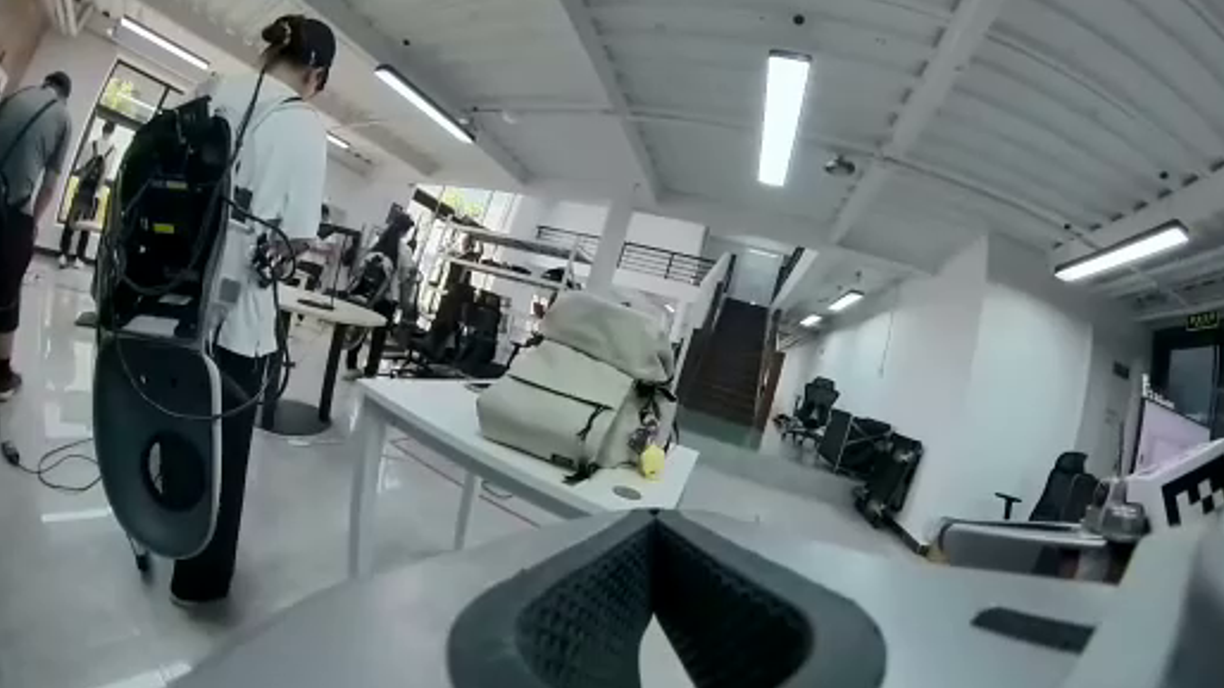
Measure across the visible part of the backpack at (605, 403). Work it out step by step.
Physical size ≈ 34.7 cm
Endpoints: (532, 345), (653, 442)
Size in pixels = √((653 − 532)² + (442 − 345)²) = 155 px
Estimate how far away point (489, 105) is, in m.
3.065
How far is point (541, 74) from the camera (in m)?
2.475
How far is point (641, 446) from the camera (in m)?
0.784
